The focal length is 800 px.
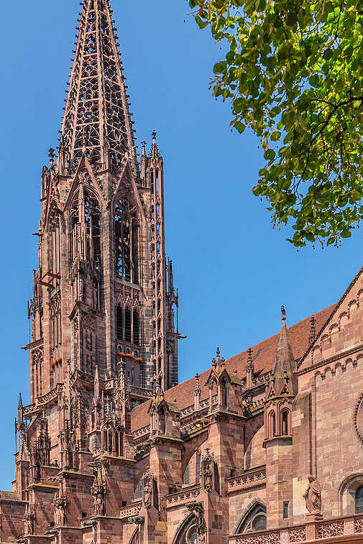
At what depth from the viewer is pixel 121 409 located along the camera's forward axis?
2071 inches

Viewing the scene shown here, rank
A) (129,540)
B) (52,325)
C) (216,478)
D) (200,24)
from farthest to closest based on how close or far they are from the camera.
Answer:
(52,325) → (129,540) → (216,478) → (200,24)

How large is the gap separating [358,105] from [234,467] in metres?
30.5

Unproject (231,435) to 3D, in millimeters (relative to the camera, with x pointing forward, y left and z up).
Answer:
(38543, -2447, -7931)

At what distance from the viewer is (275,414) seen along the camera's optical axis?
31.8 m

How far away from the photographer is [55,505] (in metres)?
51.8

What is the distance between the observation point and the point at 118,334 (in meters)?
65.7

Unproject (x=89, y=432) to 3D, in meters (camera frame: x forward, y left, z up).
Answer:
(58.07, 6.77, -11.79)

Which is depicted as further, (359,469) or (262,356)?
(262,356)

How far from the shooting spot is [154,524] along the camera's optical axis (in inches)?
1594

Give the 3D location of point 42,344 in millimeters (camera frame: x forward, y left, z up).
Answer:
(69281, 12200, -6350)

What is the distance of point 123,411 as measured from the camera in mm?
52484

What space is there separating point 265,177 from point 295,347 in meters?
34.1

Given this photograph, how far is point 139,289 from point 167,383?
8408 mm

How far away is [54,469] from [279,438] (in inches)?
1323

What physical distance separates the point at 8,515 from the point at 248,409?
31870mm

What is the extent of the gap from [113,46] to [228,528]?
180 feet

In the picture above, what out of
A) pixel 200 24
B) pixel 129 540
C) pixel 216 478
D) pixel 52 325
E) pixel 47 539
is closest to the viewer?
pixel 200 24

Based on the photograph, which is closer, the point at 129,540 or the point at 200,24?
the point at 200,24

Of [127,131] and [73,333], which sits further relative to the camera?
[127,131]

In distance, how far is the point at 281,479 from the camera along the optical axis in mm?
30521

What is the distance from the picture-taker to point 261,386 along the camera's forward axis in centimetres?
4246

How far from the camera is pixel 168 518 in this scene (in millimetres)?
40832
